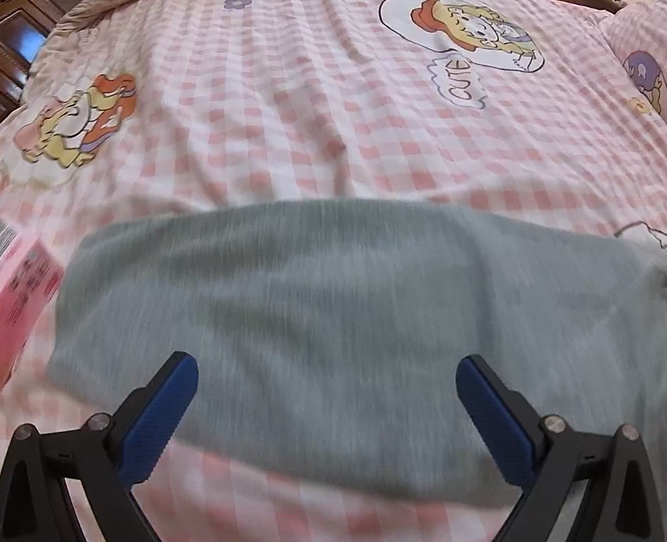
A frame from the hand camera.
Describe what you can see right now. I see a piece of grey cloth spread out on a pink and white checked cover with cartoon characters, with part of a pink object at the left and my two gripper fingers in the foreground.
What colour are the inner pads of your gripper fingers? The inner pads of my gripper fingers are dark blue.
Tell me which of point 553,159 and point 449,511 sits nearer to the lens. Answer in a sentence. Between point 553,159 and point 449,511, the one closer to the camera is point 449,511.
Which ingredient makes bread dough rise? Yeast
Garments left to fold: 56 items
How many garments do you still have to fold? 56 items
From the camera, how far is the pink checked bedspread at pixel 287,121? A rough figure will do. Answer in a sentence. In this image, the depth of the pink checked bedspread at pixel 287,121 is roughly 270 mm.
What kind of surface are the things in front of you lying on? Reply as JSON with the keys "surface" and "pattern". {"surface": "bedspread", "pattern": "checked with cartoon characters"}
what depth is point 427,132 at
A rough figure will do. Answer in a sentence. From the viewpoint of this photo, point 427,132 is 266 mm away.
